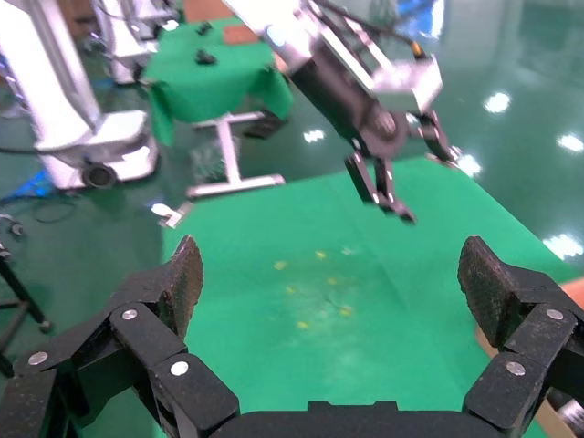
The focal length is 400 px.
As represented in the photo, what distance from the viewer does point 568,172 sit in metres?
1.699

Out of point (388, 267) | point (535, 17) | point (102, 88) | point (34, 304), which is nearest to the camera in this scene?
point (388, 267)

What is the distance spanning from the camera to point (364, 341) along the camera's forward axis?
505 millimetres

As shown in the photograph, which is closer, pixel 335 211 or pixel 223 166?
pixel 335 211

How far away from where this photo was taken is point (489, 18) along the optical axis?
3399mm

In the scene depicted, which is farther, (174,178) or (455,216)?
(174,178)

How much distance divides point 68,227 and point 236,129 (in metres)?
1.239

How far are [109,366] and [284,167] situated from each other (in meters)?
2.171

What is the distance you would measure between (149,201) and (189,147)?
2.115 ft

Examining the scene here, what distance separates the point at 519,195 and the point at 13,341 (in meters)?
1.980

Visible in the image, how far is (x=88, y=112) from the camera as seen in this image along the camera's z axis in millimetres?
2176

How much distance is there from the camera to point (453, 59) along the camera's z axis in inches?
107.02

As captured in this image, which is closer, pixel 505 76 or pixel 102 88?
pixel 505 76

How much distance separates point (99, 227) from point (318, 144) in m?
1.309

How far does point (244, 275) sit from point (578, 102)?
2.425 m

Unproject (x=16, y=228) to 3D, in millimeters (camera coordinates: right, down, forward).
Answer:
(-1327, 46, 1942)

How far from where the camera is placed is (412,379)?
0.460 m

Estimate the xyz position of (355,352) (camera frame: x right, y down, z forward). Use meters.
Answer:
(0.079, 0.167, 0.492)

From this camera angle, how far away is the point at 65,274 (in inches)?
66.71

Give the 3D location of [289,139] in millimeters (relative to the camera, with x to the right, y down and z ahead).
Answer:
(-13, -506, 2533)

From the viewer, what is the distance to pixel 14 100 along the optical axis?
3.556 m

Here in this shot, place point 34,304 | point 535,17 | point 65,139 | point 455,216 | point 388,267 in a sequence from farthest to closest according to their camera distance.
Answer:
point 535,17, point 65,139, point 34,304, point 455,216, point 388,267

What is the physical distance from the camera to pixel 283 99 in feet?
6.028
